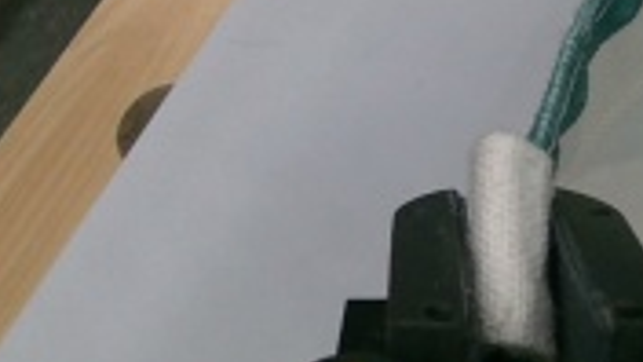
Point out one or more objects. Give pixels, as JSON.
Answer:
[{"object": "green-edged hem", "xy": [575, 71]}]

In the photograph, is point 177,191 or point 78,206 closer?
point 177,191

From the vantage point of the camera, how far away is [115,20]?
18.10 inches

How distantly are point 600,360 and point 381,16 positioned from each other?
0.32 meters

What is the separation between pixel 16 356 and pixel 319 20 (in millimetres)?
204

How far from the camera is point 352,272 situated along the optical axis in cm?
32.6

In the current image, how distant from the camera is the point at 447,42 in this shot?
0.36 meters

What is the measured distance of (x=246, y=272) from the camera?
342 millimetres

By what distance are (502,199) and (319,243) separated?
9.35 inches

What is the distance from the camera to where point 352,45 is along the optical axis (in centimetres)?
37.5

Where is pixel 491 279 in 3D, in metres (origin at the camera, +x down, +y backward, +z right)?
(0.012, -0.094, 0.021)

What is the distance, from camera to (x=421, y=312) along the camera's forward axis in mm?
81

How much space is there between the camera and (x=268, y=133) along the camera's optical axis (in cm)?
36.9

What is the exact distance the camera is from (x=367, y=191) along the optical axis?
34.0 cm

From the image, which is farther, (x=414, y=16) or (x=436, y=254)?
(x=414, y=16)

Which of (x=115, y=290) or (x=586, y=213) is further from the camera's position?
(x=115, y=290)

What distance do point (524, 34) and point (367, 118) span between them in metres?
0.08

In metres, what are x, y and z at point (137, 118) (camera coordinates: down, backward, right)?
(-0.031, -0.424, -0.093)
